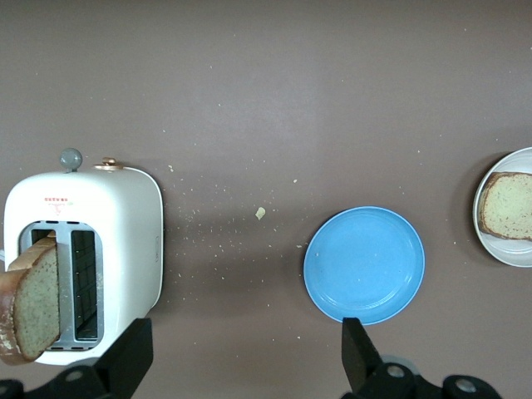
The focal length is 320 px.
Input: Which side of the fingers is the toaster slice at (33, 303) on, and how far over in centimetres?
Output: left by 22.2
Input: Would the gripper still be short of the toaster slice at (33, 303) after advancing 7.8 centimeters in the direction it points?
Output: Yes
